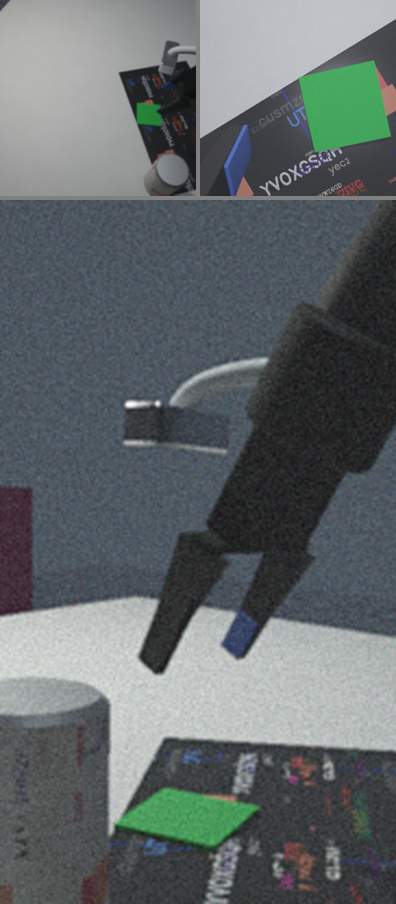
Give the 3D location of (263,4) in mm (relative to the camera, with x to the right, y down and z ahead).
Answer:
(-30, -82, 227)

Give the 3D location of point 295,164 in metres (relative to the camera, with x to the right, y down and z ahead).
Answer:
(-0.002, 0.058, 0.223)

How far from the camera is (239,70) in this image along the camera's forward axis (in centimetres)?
23.1

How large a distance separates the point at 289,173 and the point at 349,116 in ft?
0.237

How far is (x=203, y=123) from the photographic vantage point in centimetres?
23.6

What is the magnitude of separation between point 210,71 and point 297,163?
112 mm

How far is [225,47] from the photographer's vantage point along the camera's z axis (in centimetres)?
23.2

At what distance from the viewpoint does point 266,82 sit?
227mm

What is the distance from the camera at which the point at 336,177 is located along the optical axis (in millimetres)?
218

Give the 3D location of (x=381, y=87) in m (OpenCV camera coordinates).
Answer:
(0.071, -0.009, 0.212)

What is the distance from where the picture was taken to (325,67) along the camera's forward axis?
0.719ft

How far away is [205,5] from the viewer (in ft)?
0.771

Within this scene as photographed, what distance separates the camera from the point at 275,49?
0.226 metres

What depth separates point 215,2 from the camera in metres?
0.234

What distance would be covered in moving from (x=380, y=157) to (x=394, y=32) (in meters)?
0.107

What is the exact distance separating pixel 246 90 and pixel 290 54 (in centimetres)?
5.0
